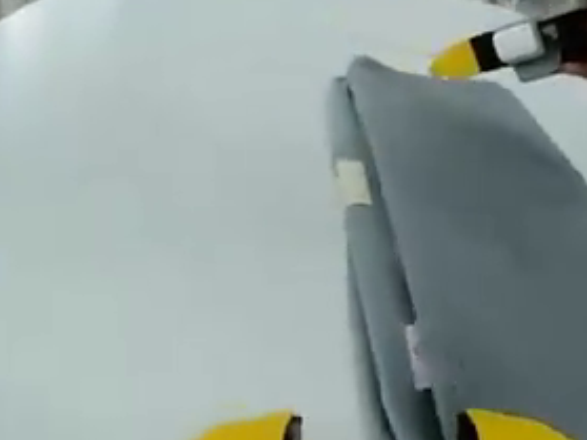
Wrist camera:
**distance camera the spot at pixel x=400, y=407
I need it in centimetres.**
15.4 centimeters

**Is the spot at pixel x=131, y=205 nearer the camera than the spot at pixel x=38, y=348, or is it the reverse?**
The spot at pixel x=38, y=348

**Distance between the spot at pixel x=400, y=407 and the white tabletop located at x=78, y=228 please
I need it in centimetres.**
17.2 centimeters

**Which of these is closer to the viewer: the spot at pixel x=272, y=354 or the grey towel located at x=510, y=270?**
The spot at pixel x=272, y=354

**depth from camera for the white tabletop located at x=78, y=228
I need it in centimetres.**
20.9 centimeters

